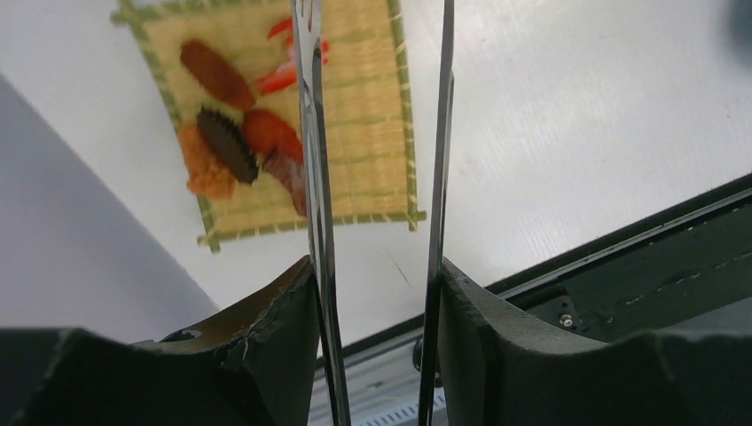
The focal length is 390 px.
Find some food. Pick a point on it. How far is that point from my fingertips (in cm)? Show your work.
Where the fingertips would meet: at (376, 264), depth ≈ 14.9 cm
Food: at (220, 79), depth ≈ 31.5 cm
Ahead = object depth - fingertip depth = 31.5 - 14.9 = 16.6 cm
Right of the fingertips ≈ -13.0 cm
Down from the fingertips ≈ -13.2 cm
Total distance = √(ahead² + right² + down²) = √(16.6² + (-13.0)² + (-13.2)²) = 24.9 cm
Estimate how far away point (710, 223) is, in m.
0.401
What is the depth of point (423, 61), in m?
0.325
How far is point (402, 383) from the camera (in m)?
0.502
